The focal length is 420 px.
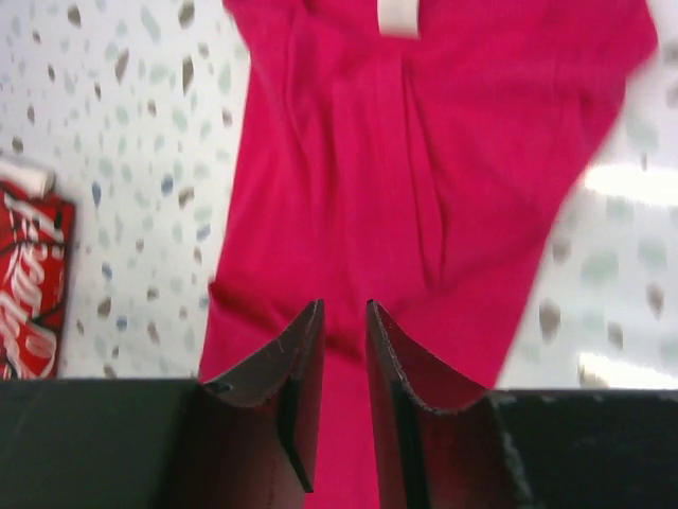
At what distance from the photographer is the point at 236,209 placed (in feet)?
1.05

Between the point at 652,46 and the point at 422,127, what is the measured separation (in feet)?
0.40

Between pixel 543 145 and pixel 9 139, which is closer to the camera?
pixel 543 145

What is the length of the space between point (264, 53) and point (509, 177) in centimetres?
17.3

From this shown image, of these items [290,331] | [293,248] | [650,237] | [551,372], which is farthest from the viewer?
[293,248]

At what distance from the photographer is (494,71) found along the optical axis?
0.786ft

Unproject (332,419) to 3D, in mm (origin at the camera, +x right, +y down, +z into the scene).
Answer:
(-11, 115, 302)

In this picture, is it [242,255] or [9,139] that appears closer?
[242,255]

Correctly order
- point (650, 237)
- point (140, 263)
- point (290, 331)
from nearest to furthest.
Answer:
point (290, 331) → point (650, 237) → point (140, 263)

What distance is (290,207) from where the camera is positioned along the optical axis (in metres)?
0.30

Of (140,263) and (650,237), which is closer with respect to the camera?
(650,237)

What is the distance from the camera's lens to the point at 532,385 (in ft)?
0.84

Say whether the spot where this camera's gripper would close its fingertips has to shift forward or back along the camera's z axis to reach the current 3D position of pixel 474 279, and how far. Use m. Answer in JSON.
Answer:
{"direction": "forward", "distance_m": 0.104}

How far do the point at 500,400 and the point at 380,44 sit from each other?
0.27 m

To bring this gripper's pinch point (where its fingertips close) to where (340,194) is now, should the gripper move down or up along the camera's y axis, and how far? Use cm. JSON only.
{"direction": "up", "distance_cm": 6.3}

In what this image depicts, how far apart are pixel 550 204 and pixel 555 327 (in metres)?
0.07

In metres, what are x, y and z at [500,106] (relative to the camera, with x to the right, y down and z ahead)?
(0.088, -0.089, 0.238)

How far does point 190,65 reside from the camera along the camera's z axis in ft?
1.07

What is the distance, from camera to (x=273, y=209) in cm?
30.5

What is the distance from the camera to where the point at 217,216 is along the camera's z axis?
334mm

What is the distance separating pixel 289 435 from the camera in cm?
7.3

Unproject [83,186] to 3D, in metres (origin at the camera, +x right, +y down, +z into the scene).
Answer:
(-0.251, -0.071, 0.391)

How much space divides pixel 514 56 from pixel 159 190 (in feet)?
0.94

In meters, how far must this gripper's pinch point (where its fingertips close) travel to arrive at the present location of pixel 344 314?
0.14

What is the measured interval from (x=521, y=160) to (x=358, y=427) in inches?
8.14

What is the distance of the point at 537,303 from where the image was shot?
250mm

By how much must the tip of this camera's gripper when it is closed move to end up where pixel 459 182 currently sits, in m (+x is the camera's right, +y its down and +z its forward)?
(0.068, -0.064, 0.099)
